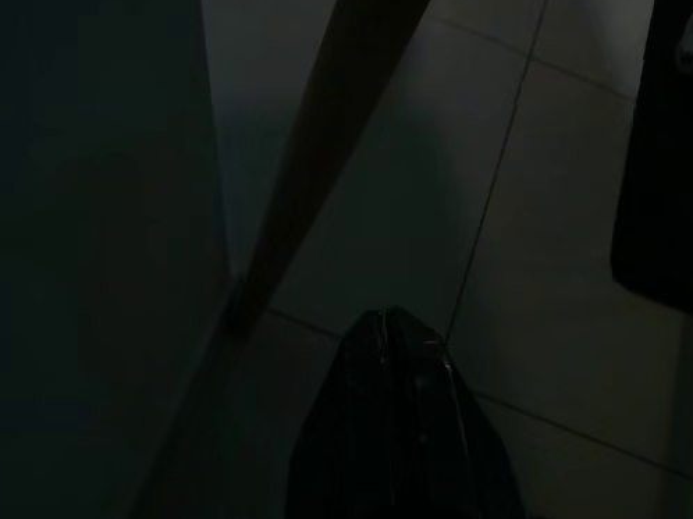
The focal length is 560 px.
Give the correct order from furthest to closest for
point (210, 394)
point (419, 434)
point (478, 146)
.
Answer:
point (478, 146) → point (210, 394) → point (419, 434)

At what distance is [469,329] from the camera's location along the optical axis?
0.79 meters

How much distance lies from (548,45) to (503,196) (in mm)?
339

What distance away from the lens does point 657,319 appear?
84.3cm

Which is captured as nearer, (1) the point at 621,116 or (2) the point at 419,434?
(2) the point at 419,434

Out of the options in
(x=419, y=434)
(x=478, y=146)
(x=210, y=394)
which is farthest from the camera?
(x=478, y=146)

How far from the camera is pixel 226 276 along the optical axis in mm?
594

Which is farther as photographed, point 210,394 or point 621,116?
point 621,116

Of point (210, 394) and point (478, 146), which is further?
point (478, 146)

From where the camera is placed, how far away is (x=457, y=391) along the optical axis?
82mm

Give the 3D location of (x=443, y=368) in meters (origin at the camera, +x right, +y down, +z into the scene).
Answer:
(0.015, 0.017, 0.086)

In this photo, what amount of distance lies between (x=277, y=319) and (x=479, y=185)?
1.258 ft

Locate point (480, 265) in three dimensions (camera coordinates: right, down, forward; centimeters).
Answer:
(19.9, 0.9, 82.5)

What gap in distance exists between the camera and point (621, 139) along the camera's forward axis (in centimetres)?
95.0

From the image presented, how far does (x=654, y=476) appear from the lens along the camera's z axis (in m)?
0.75

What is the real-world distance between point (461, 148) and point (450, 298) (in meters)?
0.26

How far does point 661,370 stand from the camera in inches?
32.03

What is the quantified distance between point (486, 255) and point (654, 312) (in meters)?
0.28

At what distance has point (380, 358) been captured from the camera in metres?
0.09

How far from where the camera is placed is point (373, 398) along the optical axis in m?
0.08

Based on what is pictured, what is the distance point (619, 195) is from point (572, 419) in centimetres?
38.2

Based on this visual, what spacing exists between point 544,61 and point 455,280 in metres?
0.47

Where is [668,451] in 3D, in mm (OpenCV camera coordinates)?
(452, 270, 769)
